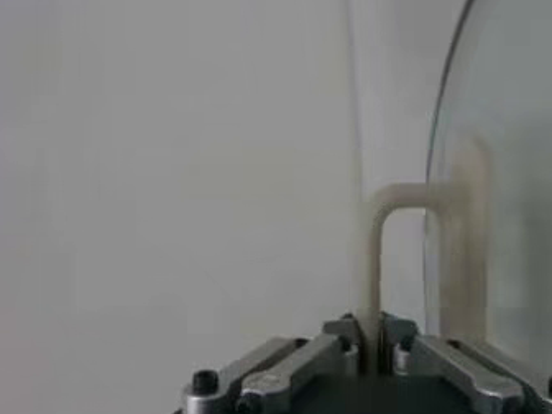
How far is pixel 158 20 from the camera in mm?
532

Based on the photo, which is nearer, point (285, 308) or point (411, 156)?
point (411, 156)

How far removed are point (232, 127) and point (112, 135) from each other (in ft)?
0.37

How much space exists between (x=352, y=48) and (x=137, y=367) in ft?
1.25

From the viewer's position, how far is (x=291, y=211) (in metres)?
0.56

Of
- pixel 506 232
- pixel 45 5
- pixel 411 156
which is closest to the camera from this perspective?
pixel 506 232

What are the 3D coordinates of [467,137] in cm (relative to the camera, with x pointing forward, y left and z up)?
(27.8, -10.3, 3.7)

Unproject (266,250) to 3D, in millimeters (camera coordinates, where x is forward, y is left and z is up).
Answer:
(561, 7, -44)

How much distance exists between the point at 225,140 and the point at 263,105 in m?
0.05

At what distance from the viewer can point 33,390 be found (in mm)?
567

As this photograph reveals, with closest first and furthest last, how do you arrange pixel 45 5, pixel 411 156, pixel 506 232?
pixel 506 232, pixel 411 156, pixel 45 5

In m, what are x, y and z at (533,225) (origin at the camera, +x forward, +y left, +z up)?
(0.230, -0.115, -0.009)

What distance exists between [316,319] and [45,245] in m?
0.28

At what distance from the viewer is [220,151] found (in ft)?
1.80

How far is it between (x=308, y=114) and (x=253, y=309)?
0.21m

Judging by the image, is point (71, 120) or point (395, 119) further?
point (71, 120)

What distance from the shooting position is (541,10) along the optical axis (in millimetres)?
198

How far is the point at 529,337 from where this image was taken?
0.26m

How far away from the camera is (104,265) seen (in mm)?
556

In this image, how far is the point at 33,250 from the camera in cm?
55.2

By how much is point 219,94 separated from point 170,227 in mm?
140

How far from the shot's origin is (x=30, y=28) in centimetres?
52.8

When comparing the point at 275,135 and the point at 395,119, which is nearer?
the point at 395,119
